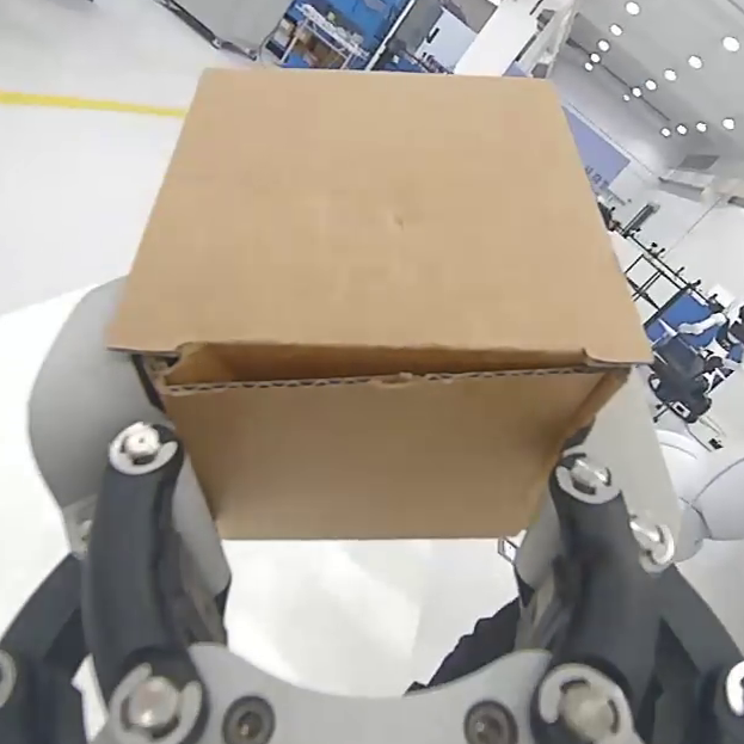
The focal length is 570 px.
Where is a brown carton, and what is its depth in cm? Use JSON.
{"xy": [387, 253], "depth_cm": 10.0}
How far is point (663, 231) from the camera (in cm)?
756.1
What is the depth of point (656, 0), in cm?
736.9
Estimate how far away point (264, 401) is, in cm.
9.4
